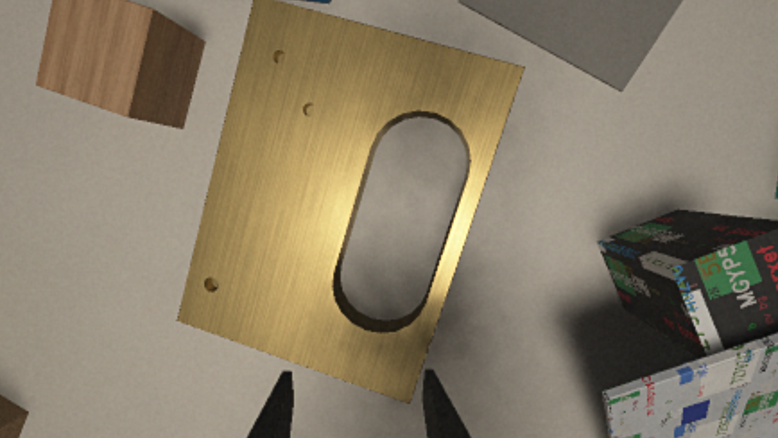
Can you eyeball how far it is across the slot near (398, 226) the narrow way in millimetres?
53 mm
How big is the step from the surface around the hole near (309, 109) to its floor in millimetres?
7 mm
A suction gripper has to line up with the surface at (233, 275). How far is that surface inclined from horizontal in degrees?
0 deg
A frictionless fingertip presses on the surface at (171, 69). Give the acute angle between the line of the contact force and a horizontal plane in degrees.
0 deg
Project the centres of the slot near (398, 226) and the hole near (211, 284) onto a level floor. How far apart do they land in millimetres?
113 mm
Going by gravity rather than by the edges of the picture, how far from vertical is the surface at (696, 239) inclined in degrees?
0 deg
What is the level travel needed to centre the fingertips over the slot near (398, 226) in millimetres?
44 mm
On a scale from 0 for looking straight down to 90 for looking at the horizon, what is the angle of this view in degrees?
7 deg
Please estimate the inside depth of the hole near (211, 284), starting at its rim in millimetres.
10 mm
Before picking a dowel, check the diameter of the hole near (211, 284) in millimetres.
9 mm
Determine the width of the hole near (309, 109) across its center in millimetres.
7 mm
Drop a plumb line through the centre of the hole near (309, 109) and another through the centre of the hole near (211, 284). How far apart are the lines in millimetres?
113 mm
